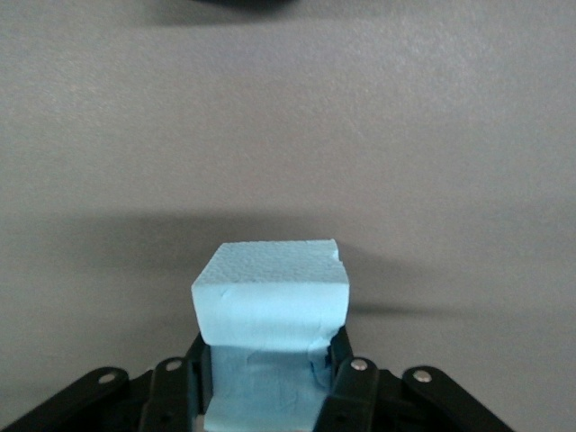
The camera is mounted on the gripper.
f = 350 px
<question>Quick one: depth of the blue block located at (271, 298)?
1: 22.0cm
2: 12.7cm</question>
<answer>2</answer>
<question>Quick one: depth of the point at (370, 339)?
1: 12.6cm
2: 8.3cm
3: 19.0cm</question>
<answer>3</answer>
<question>Quick one: depth of the point at (21, 107)?
1: 34.4cm
2: 17.5cm
3: 4.5cm
4: 8.9cm</question>
<answer>2</answer>
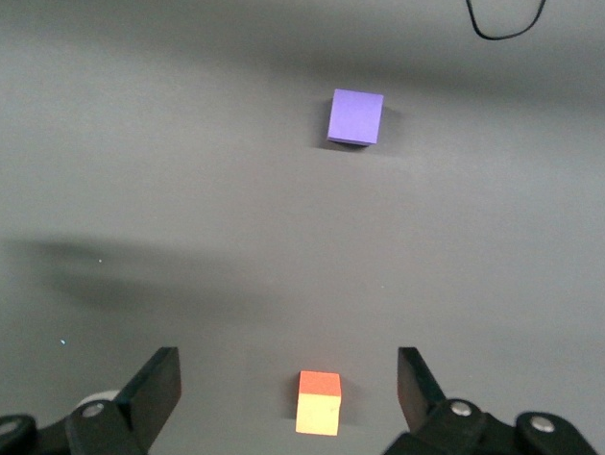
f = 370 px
<question>Quick one: depth of the purple block located at (357, 116)?
1: 84.4cm
2: 46.6cm</question>
<answer>2</answer>
<question>Quick one: depth of the point at (48, 140)?
1: 112.8cm
2: 54.0cm</question>
<answer>2</answer>
<question>Quick one: depth of the orange block located at (319, 402)?
1: 15.0cm
2: 8.1cm
3: 52.1cm
4: 28.0cm</question>
<answer>3</answer>
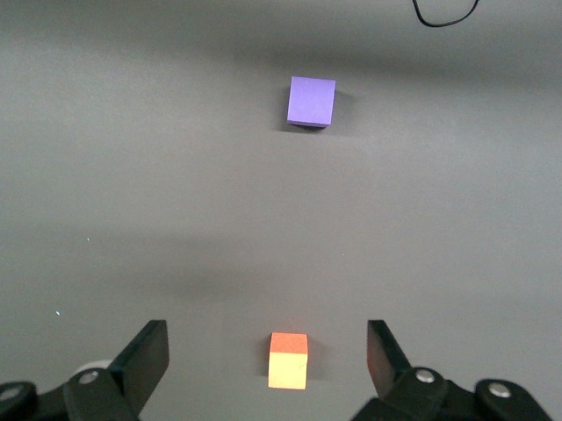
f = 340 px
<question>Quick one: depth of the purple block located at (310, 101)?
1: 47.0cm
2: 65.9cm</question>
<answer>1</answer>
<question>Quick one: depth of the orange block located at (288, 360)?
1: 53.0cm
2: 74.7cm</question>
<answer>1</answer>
<question>Quick one: depth of the point at (492, 396)?
1: 9.3cm
2: 3.0cm
3: 4.3cm
4: 6.4cm</question>
<answer>1</answer>
